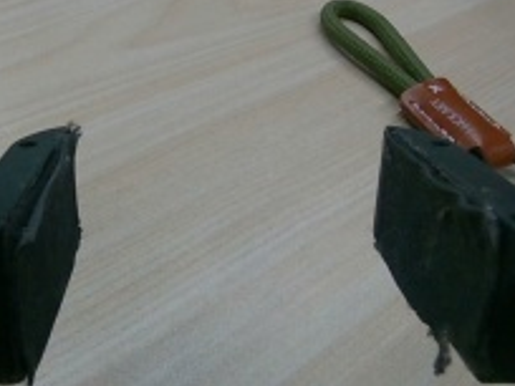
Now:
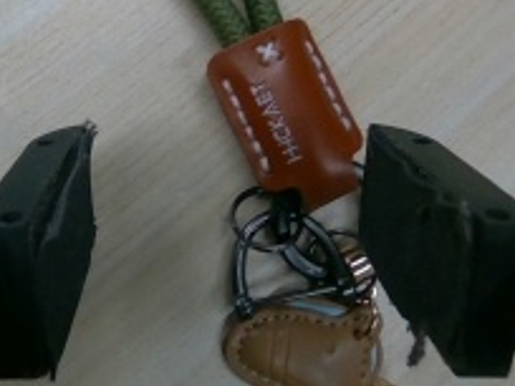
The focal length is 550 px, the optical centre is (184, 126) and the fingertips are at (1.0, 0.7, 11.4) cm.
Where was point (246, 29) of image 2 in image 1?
[416, 86]
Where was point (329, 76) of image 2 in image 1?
[477, 106]
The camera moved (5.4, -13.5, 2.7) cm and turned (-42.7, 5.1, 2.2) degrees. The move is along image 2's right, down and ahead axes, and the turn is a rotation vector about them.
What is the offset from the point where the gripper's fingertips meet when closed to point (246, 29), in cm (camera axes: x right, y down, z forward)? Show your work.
Same point in image 1: (416, 86)
Lens distortion: small
With the camera's turn undone = (416, 86) rotated by (42.7, -5.1, -2.2) degrees = (436, -460)
Parallax in y = -460 − 29 = -489 px
Pixels from centre = -460 − 126 = -586 px
Depth = (focal length × move down − pixels from centre × move ahead) ÷ parallax = (550 × (-13.5) − (-586) × 2.7) ÷ (-489) = (-7425 − (-1582.2)) ÷ (-489) = -5842.8 ÷ (-489) = 11.9 cm
Right of the camera = (x − centre x) × depth ÷ focal length = (246 − 184) × 11.9 ÷ 550 = 1.3 cm
Down from the camera = (y − centre y) × depth ÷ focal length = (29 − 126) × 11.9 ÷ 550 = -2.1 cm
From the fingertips = (right, down, depth) − fingertips = (1.3, -2.1, 11.9) − (1.0, 0.7, 11.4) = (0.3, -2.8, 0.5) cm
Between the fingers? no
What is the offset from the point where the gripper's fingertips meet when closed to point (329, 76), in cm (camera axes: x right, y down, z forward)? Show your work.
Same point in image 1: (477, 106)
Lens distortion: small
With the camera's turn undone = (477, 106) rotated by (42.7, -5.1, -2.2) degrees = (507, -420)
Parallax in y = -420 − 76 = -496 px
Pixels from centre = -420 − 126 = -546 px
Depth = (focal length × move down − pixels from centre × move ahead) ÷ parallax = (550 × (-13.5) − (-546) × 2.7) ÷ (-496) = (-7425 − (-1474.2)) ÷ (-496) = -5950.8 ÷ (-496) = 12.0 cm
Right of the camera = (x − centre x) × depth ÷ focal length = (329 − 184) × 12.0 ÷ 550 = 3.2 cm
Down from the camera = (y − centre y) × depth ÷ focal length = (76 − 126) × 12.0 ÷ 550 = -1.1 cm
From the fingertips = (right, down, depth) − fingertips = (3.2, -1.1, 12.0) − (1.0, 0.7, 11.4) = (2.2, -1.8, 0.6) cm
Between the fingers? maybe
